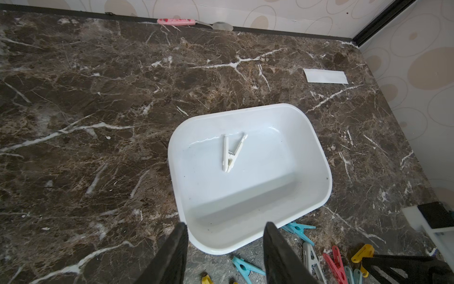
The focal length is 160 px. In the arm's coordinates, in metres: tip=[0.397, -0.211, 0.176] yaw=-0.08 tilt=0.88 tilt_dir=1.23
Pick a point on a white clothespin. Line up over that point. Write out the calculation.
White clothespin: pixel (229, 158)
Where the gripper would land: (193, 218)
Offset right in the image ≈ 0.053 m
Offset up in the image ≈ 0.087 m
Image right, in the arm's axes = (cos(yaw), sin(yaw)) = (cos(-0.08), sin(-0.08)) = (0.997, -0.080)
Image up, in the arm's axes = (-sin(yaw), cos(yaw)) = (0.080, 0.997)
Move = offset right · image right + offset up · image up = 0.053 · (0.997, -0.080) + 0.087 · (0.080, 0.997) = (0.060, 0.082) m
Goal = tip + move = (0.397, -0.211) + (0.060, 0.082) = (0.457, -0.129) m
Distance to move = √(0.060² + 0.082²) = 0.102 m
Lined up before the move (within 0.02 m)? 0.102 ≥ 0.02, so no
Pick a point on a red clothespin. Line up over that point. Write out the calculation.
Red clothespin: pixel (336, 266)
Where the gripper would land: (193, 218)
Offset right in the image ≈ 0.258 m
Offset up in the image ≈ -0.078 m
Image right, in the arm's axes = (cos(yaw), sin(yaw)) = (cos(-0.08), sin(-0.08)) = (0.997, -0.080)
Image up, in the arm's axes = (-sin(yaw), cos(yaw)) = (0.080, 0.997)
Move = offset right · image right + offset up · image up = 0.258 · (0.997, -0.080) + (-0.078) · (0.080, 0.997) = (0.251, -0.098) m
Goal = tip + move = (0.397, -0.211) + (0.251, -0.098) = (0.648, -0.309) m
Distance to move = √(0.251² + (-0.098)²) = 0.269 m
Lined up before the move (within 0.02 m)? 0.269 ≥ 0.02, so no
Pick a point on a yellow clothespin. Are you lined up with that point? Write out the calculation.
Yellow clothespin: pixel (366, 251)
Where the gripper would land: (193, 218)
Offset right in the image ≈ 0.334 m
Offset up in the image ≈ -0.060 m
Image right, in the arm's axes = (cos(yaw), sin(yaw)) = (cos(-0.08), sin(-0.08)) = (0.997, -0.080)
Image up, in the arm's axes = (-sin(yaw), cos(yaw)) = (0.080, 0.997)
Move = offset right · image right + offset up · image up = 0.334 · (0.997, -0.080) + (-0.060) · (0.080, 0.997) = (0.328, -0.087) m
Goal = tip + move = (0.397, -0.211) + (0.328, -0.087) = (0.725, -0.298) m
Distance to move = √(0.328² + (-0.087)²) = 0.339 m
Lined up (within 0.02 m)? 0.339 ≥ 0.02, so no
